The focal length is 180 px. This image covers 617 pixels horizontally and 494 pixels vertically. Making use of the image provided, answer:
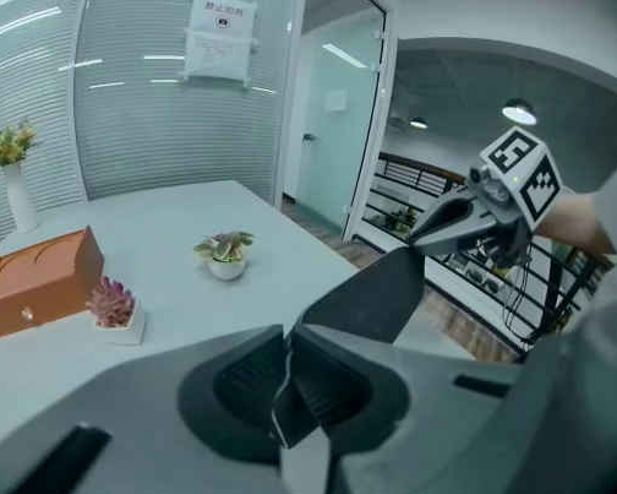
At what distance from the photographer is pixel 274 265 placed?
0.346 metres

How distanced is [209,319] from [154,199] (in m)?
0.565

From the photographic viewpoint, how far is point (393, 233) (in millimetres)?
2041

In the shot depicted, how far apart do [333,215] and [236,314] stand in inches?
78.01

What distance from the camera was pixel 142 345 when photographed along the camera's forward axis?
164 mm

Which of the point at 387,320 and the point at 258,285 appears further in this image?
the point at 258,285

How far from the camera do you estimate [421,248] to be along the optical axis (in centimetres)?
21.2

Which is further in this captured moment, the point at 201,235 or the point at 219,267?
the point at 201,235

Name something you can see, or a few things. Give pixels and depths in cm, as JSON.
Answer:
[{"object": "desk mat", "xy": [371, 296], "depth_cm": 16.1}]

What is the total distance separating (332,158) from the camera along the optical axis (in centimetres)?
192.1

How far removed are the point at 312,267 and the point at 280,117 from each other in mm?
1023

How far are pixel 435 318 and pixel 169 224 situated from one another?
5.522 ft

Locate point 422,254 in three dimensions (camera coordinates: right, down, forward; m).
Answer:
(0.144, 0.011, 0.217)

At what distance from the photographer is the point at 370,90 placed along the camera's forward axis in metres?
1.350

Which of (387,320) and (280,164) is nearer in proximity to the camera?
(387,320)

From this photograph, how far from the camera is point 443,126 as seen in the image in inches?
139.76

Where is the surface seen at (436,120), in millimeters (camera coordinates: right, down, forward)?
(3294, -3068, 3601)

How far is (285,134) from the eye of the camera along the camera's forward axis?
40.22 inches
